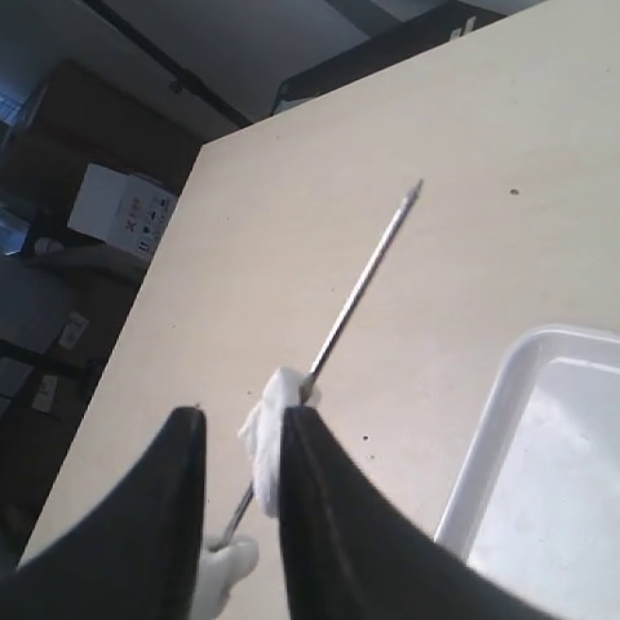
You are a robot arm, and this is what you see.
### Along the approach vector, what's the offset from the TCP to the white tray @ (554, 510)? Use a full sentence.
In the gripper's forward direction, the gap from the tips to the white tray measures 17.0 cm.

### Is the white tray on the gripper's right or left side? Tell me briefly.
The white tray is positioned to the gripper's right.

